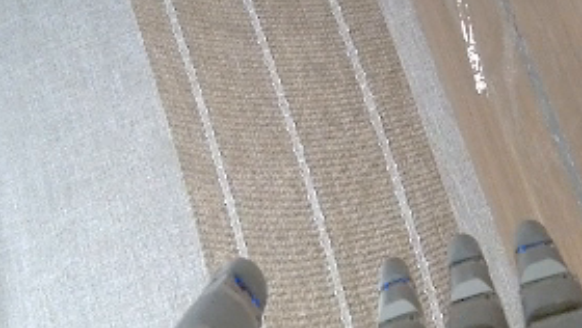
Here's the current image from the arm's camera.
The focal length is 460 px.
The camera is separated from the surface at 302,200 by 577mm.
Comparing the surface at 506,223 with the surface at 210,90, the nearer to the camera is the surface at 506,223.
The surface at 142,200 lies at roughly 626mm from the camera.
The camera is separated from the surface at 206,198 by 605mm.
